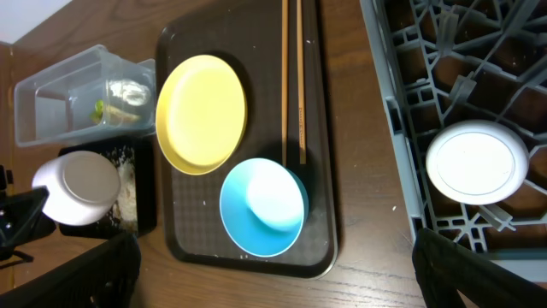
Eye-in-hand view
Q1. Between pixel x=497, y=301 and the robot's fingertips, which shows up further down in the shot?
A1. pixel x=497, y=301

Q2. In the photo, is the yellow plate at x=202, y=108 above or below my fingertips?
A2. above

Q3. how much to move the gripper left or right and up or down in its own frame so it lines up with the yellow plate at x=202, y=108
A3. left 11.3 cm; down 4.9 cm

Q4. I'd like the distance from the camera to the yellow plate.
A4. about 44.5 cm

